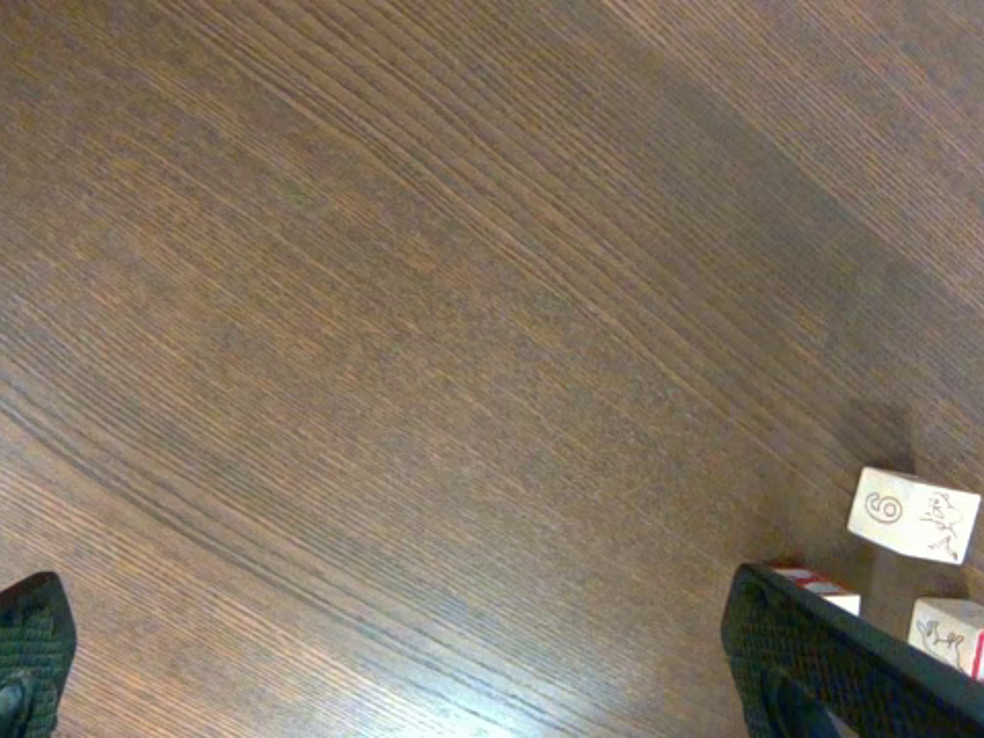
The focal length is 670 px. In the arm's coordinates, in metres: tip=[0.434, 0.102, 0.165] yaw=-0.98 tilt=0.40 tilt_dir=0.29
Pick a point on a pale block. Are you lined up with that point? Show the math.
Pale block: at (915, 515)
Where the gripper would land: (347, 420)
Error right in the image ≈ 0.231 m
Error up in the image ≈ -0.037 m
Image right, in the arm's axes = (cos(yaw), sin(yaw)) = (cos(-0.98), sin(-0.98)) = (0.557, -0.830)
Image up, in the arm's axes = (-sin(yaw), cos(yaw)) = (0.830, 0.557)
Move = error right · image right + error up · image up = 0.231 · (0.557, -0.830) + (-0.037) · (0.830, 0.557) = (0.098, -0.212) m
Target = tip + move = (0.434, 0.102) + (0.098, -0.212) = (0.532, -0.110) m
Distance to move = √(0.098² + (-0.212)²) = 0.234 m
Lined up (within 0.02 m)? 0.234 ≥ 0.02, so no
